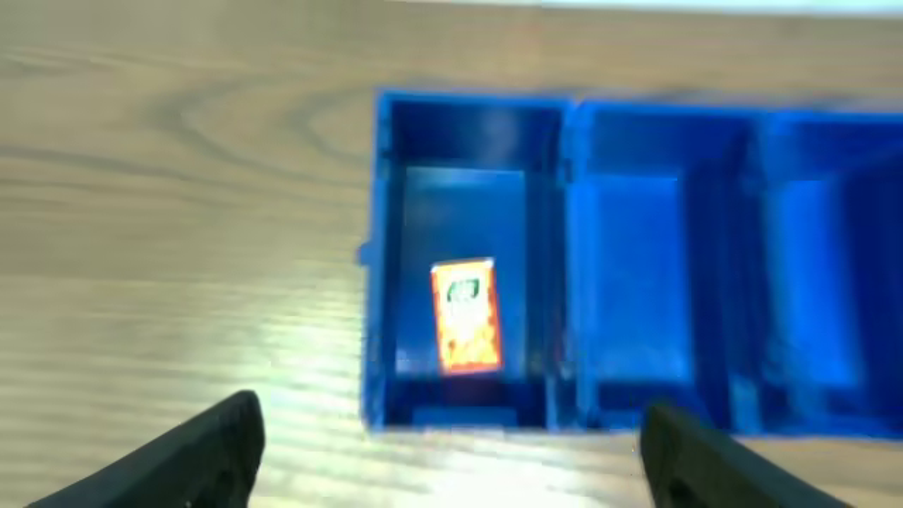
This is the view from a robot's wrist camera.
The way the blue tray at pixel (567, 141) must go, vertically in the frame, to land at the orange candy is down.
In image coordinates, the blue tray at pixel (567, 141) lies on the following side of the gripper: right.
